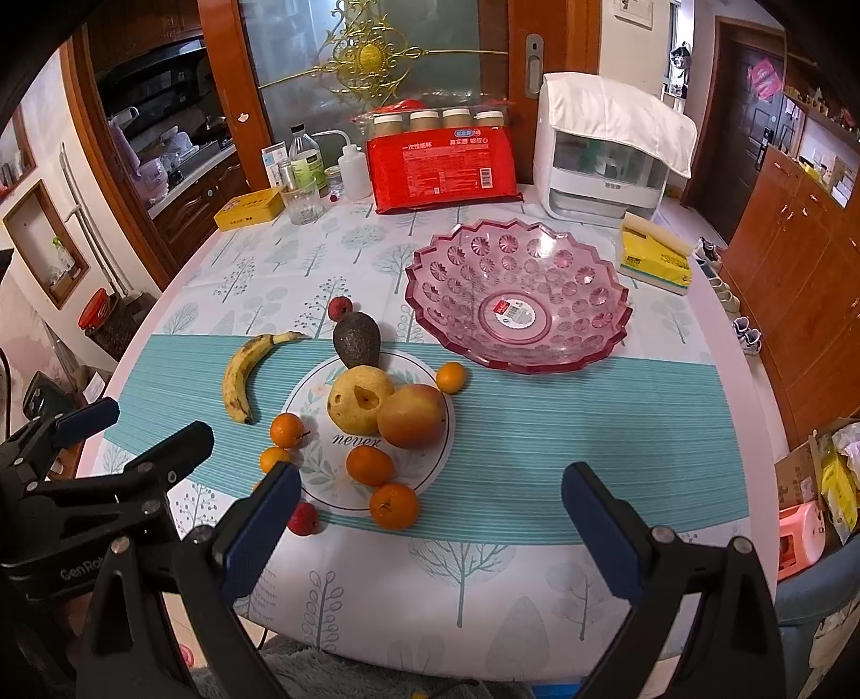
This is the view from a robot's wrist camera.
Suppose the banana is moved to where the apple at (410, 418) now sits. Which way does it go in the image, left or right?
right

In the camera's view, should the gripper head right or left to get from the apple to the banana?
left

